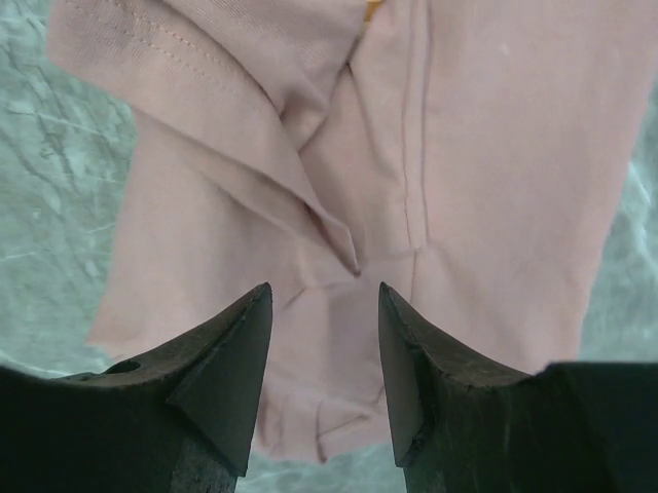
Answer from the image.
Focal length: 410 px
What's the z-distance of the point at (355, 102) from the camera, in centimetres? Relative to the camera, the point at (355, 102) sits at a depth of 17.5 centimetres.
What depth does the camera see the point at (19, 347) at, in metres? In camera coordinates, the point at (19, 347) has a depth of 0.235 metres.
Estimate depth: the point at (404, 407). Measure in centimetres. The camera sees the point at (404, 407) at a depth of 9.0 centimetres.
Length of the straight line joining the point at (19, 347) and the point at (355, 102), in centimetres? The Euclidean distance from the point at (19, 347) to the point at (355, 102) measures 23.7 centimetres.
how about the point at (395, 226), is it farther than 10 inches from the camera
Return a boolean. False
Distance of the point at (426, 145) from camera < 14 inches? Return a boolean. True
